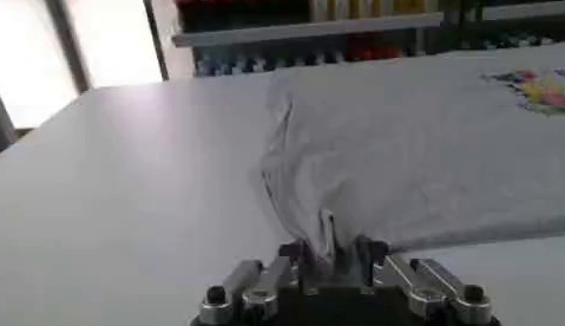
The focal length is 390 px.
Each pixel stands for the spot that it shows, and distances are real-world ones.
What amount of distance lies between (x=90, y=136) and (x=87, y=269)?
22.1cm

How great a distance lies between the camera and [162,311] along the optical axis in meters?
0.205

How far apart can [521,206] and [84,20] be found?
6.806ft

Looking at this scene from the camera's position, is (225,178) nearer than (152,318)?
No

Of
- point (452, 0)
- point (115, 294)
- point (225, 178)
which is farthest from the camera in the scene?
point (452, 0)

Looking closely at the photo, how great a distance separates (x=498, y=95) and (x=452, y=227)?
24.6 cm

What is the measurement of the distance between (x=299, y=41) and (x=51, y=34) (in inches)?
49.18

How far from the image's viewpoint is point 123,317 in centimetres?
20.5

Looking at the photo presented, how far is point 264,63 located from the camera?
137.3 centimetres

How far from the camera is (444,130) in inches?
13.75

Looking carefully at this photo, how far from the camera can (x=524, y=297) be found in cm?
18.5

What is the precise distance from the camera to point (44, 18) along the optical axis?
73.74 inches

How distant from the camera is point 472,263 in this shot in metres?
0.208

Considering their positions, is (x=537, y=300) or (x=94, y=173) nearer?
(x=537, y=300)

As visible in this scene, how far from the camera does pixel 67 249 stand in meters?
0.258

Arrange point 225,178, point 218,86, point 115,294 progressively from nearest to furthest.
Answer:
point 115,294 → point 225,178 → point 218,86

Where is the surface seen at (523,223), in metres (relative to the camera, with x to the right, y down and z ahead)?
(0.147, 0.037, 0.228)

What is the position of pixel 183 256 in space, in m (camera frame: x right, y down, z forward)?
(-0.059, 0.056, 0.240)

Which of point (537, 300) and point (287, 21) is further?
point (287, 21)

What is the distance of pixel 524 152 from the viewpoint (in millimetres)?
301

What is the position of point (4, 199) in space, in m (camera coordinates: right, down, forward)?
(-0.220, 0.028, 0.322)

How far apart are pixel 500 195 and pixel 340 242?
4.83 inches

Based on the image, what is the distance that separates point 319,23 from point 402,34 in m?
0.421
